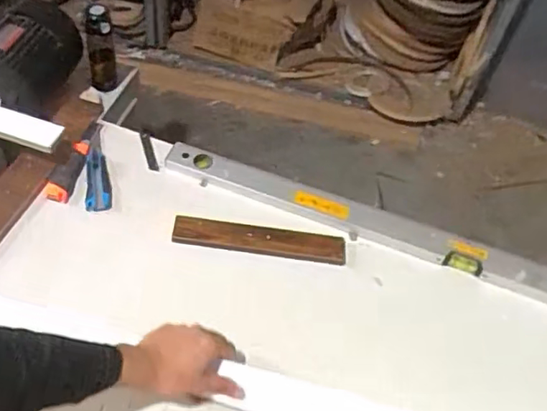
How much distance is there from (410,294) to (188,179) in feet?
1.310

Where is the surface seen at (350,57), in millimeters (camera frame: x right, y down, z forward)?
(321, -653, 2595)

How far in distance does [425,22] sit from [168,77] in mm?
1128

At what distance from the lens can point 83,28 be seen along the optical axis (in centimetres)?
132.8

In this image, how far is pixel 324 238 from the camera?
905 mm

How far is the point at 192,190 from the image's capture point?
0.962 meters

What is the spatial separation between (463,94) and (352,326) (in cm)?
156.4

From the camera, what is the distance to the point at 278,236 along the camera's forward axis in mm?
891

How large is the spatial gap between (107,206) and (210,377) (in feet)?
1.133

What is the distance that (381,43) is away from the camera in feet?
8.585

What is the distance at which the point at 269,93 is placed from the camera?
247.8 centimetres

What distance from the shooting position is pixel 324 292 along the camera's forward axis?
897 millimetres

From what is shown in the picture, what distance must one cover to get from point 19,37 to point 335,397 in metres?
0.989

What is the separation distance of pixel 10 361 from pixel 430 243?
63.9 cm

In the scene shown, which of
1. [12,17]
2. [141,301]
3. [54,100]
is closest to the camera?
[141,301]

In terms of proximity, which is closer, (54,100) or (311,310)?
(311,310)

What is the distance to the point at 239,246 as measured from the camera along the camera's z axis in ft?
2.918

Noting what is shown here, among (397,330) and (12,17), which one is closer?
(397,330)

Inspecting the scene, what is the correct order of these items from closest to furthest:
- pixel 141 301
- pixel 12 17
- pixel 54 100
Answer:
1. pixel 141 301
2. pixel 54 100
3. pixel 12 17

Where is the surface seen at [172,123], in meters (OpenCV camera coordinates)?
(-0.449, -0.358, 2.436)

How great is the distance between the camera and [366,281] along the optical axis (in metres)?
0.908

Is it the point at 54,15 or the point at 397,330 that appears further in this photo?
the point at 54,15

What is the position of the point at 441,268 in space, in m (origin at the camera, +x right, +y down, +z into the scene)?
(0.245, 0.094, 0.918)
